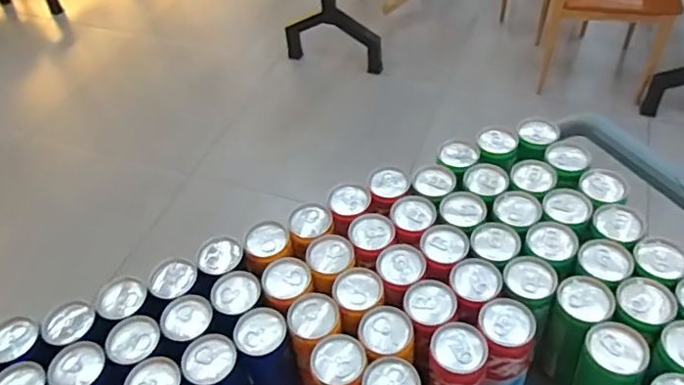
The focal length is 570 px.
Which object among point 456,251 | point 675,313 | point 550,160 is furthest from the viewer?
point 550,160

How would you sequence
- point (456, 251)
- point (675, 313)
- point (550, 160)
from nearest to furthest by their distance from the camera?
point (675, 313) → point (456, 251) → point (550, 160)

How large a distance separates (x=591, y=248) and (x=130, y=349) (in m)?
0.502

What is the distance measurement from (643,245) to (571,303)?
115 millimetres

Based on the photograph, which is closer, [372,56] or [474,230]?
[474,230]

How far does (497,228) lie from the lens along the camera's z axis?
2.166 feet

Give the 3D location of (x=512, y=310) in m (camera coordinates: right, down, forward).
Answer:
(0.173, 0.118, 0.585)

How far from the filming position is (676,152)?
7.588 feet

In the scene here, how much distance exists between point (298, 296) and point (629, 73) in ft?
7.575

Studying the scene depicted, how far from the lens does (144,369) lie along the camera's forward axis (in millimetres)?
571

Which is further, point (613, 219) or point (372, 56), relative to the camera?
point (372, 56)

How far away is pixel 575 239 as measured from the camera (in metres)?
0.639

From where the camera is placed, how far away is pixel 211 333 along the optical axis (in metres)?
0.590

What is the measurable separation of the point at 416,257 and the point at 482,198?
0.115 metres

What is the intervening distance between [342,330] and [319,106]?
1.921 m

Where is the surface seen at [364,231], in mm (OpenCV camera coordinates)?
(28, 45, 685)

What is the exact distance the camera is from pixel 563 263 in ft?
2.081

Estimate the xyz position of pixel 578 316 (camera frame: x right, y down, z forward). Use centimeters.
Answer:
(23.8, 12.3, 58.1)

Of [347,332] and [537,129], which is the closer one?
[347,332]

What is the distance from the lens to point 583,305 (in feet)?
1.916

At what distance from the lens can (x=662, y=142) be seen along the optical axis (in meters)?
2.331

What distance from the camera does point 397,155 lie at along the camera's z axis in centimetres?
244.4

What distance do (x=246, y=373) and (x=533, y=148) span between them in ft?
1.486
